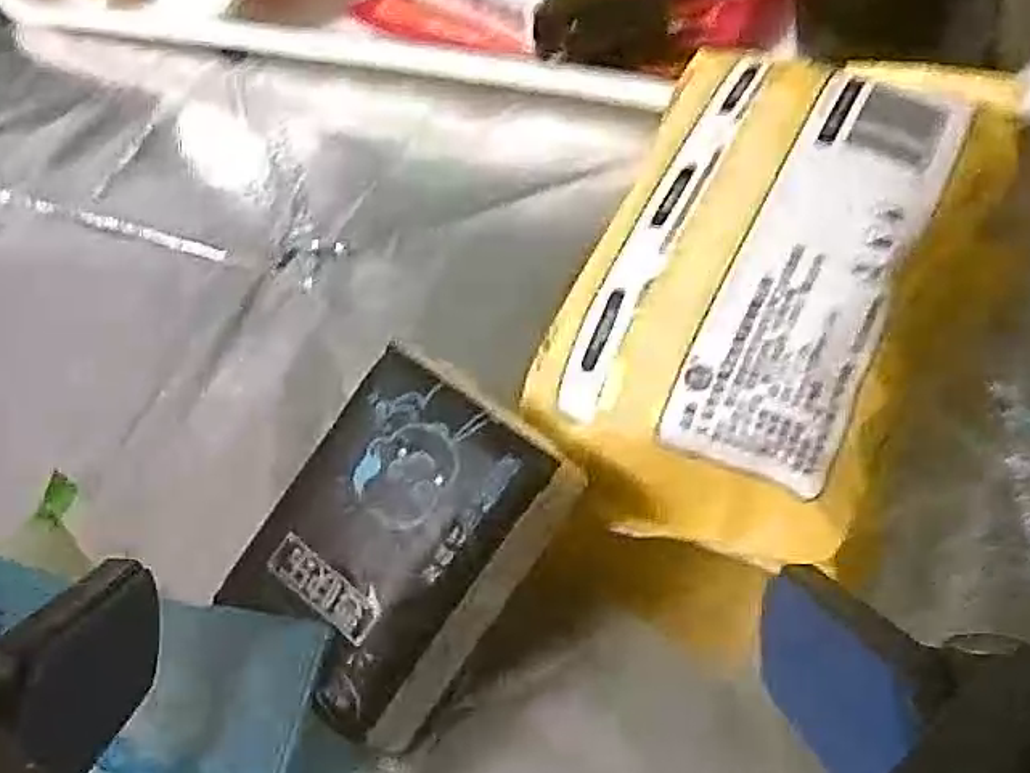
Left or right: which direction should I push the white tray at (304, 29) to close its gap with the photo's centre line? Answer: right
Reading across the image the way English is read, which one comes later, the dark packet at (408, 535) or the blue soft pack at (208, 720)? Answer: the dark packet
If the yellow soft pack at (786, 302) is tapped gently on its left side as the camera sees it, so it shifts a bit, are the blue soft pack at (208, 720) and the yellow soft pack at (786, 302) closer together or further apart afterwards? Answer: further apart
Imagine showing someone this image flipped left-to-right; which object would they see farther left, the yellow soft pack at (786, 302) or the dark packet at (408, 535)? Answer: the yellow soft pack
